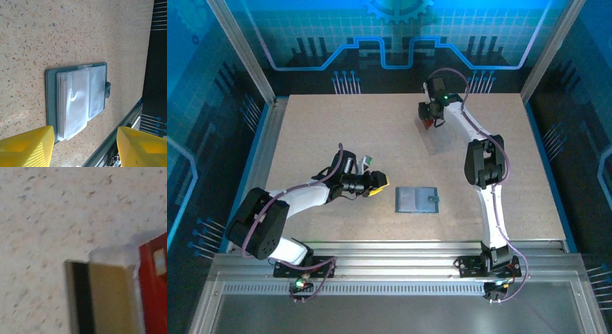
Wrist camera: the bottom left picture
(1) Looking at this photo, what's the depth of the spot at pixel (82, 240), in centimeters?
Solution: 20.0 cm
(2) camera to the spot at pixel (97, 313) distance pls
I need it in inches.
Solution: 6.2 in
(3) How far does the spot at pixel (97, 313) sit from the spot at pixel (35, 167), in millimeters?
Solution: 109 mm
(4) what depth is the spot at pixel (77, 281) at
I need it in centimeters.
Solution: 15.3 cm
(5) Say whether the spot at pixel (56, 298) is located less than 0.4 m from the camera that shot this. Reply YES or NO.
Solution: YES
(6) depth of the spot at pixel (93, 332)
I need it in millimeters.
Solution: 152 mm
